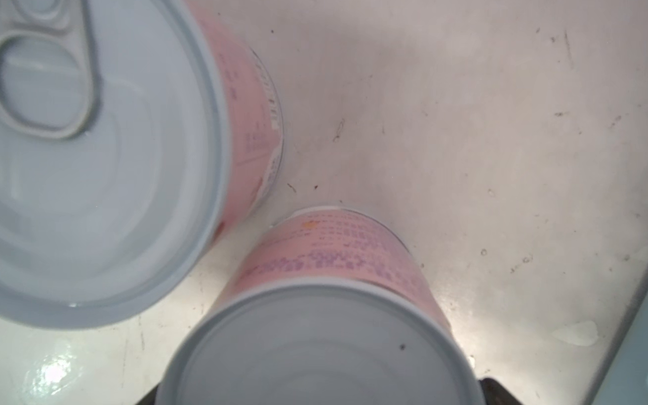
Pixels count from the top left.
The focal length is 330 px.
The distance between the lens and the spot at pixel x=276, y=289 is 2.7 inches.
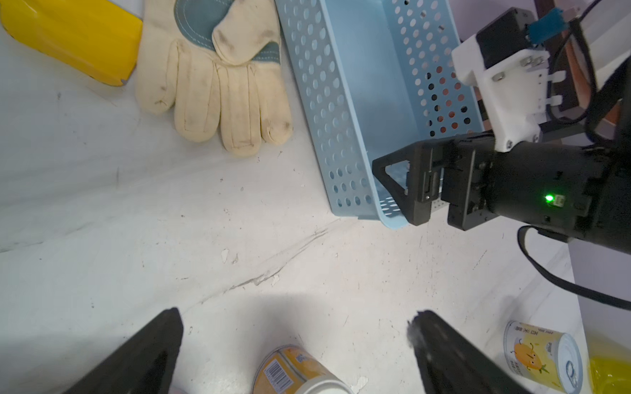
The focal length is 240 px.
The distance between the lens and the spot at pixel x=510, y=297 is 17.5 inches.
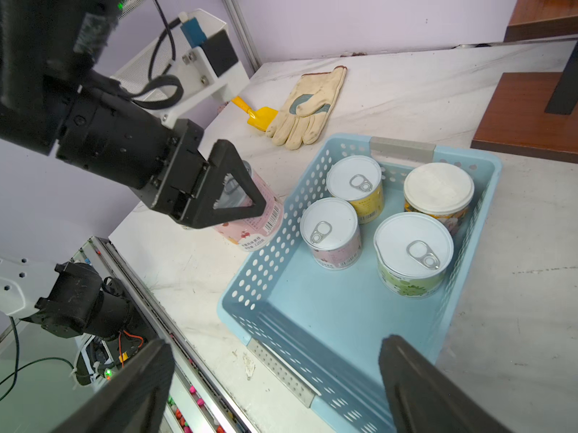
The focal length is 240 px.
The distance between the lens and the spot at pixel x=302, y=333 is 12.6 inches.
